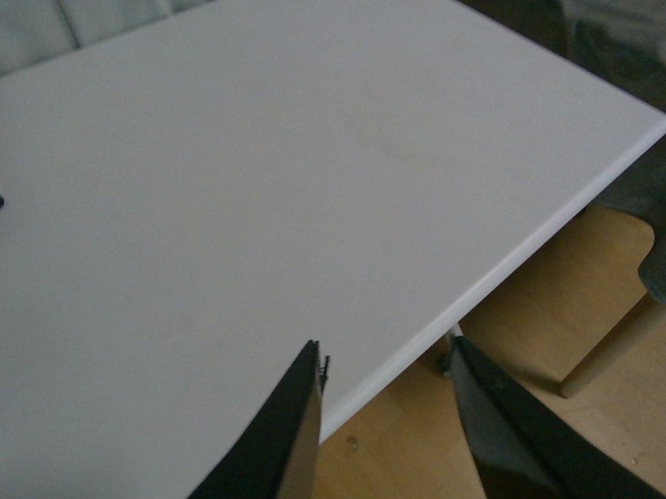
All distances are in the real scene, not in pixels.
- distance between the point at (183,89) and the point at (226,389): 318 millimeters
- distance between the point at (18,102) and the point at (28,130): 49 millimeters
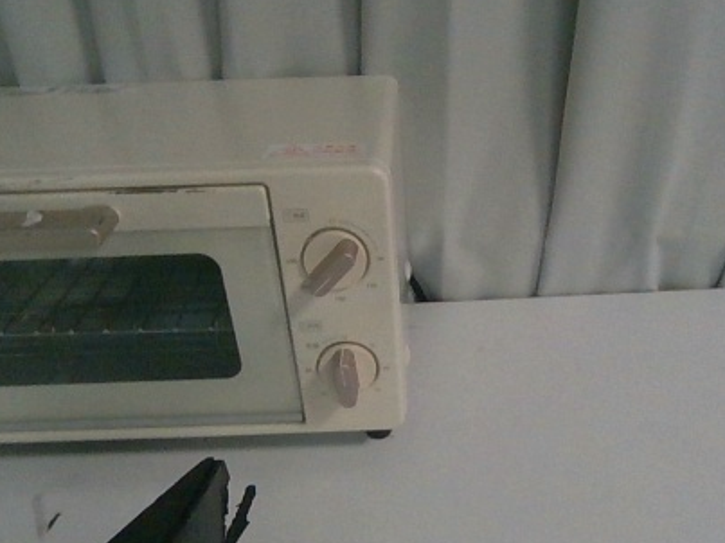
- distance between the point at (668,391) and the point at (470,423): 152 millimeters
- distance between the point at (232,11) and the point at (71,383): 275 millimeters
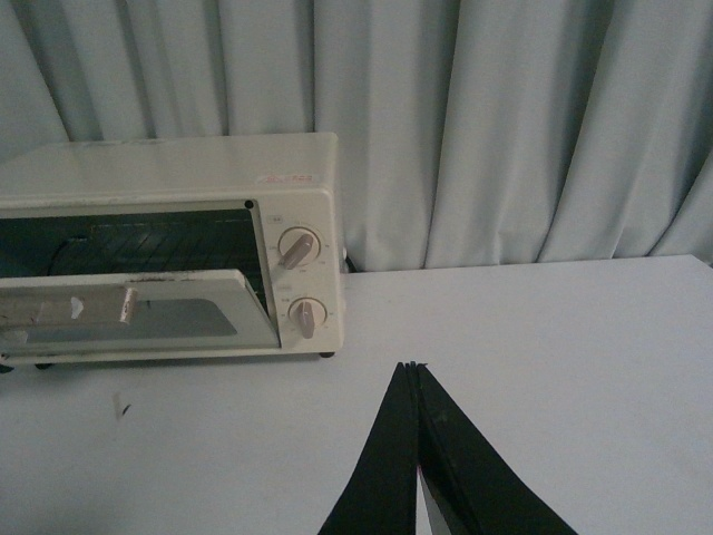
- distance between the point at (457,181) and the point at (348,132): 151 millimeters
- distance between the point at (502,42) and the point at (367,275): 335 millimeters
